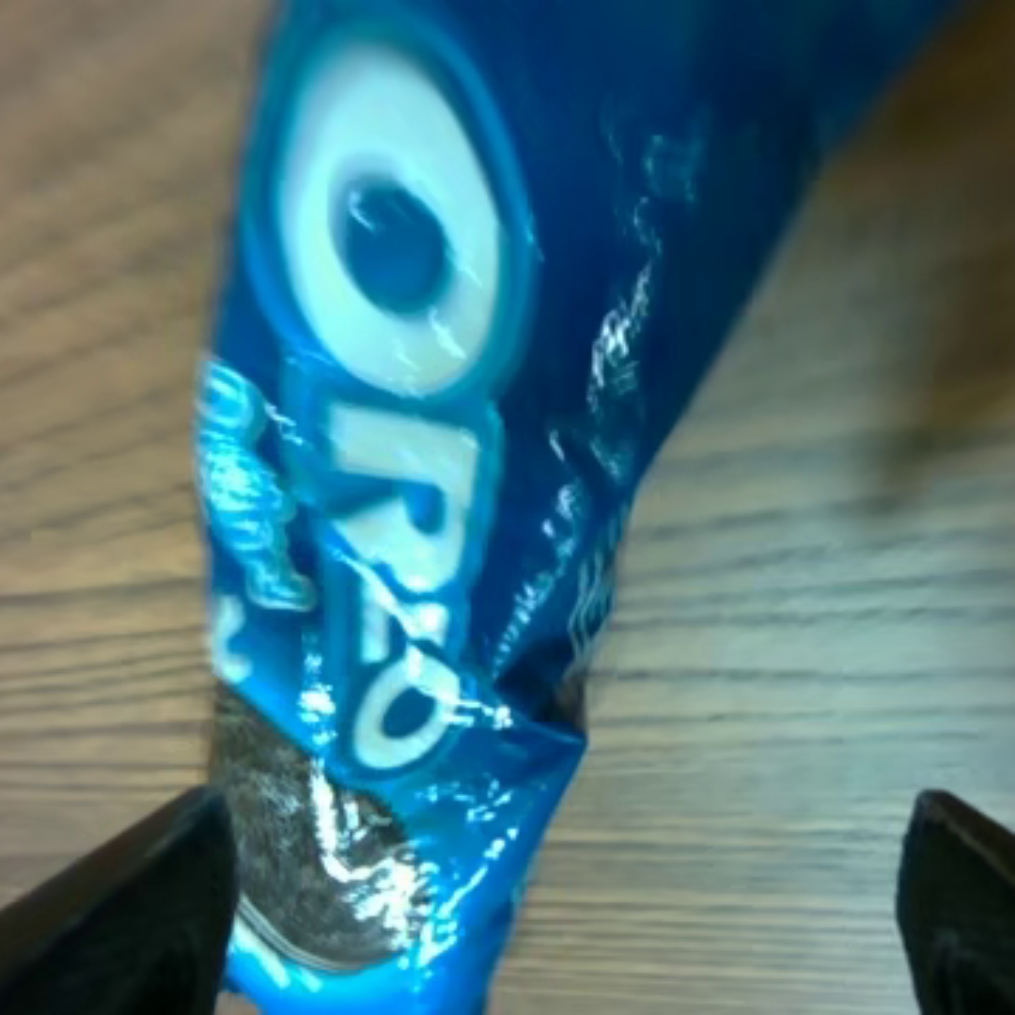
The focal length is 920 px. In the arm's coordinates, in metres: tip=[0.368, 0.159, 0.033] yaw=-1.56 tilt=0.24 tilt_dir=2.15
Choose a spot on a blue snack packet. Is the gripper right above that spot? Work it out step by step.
Blue snack packet: at (531, 159)
Where the gripper would land: (622, 602)
Error right in the image: about -0.006 m
Error up in the image: about 0.063 m
Image right, in the arm's axes = (cos(yaw), sin(yaw)) = (cos(-1.56), sin(-1.56)) = (0.011, -1.000)
Image up, in the arm's axes = (-sin(yaw), cos(yaw)) = (1.000, 0.011)
Move = error right * image right + error up * image up = -0.006 * (0.011, -1.000) + 0.063 * (1.000, 0.011) = (0.063, 0.007) m
Target = tip + move = (0.368, 0.159) + (0.063, 0.007) = (0.431, 0.166) m
Length of the move = sqrt(0.063^2 + 0.007^2) = 0.063 m
Lined up (within 0.02 m)? 0.063 >= 0.02, so no
